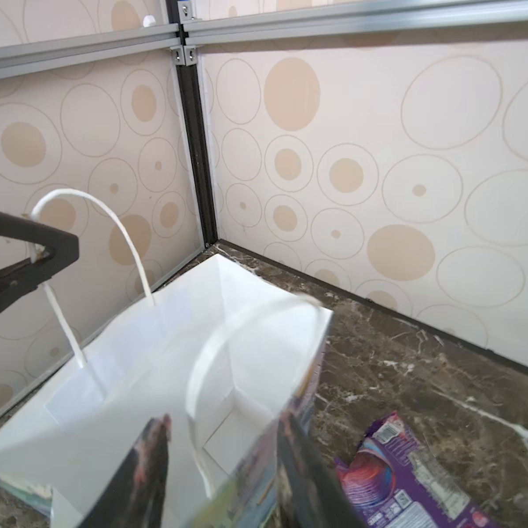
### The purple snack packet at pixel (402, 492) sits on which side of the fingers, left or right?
Right!

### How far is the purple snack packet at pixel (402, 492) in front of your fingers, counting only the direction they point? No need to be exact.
11 centimeters more.

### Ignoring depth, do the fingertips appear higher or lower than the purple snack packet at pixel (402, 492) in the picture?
The fingertips are higher in the picture.

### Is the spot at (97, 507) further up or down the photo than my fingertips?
In the photo, the spot at (97, 507) appears further down.

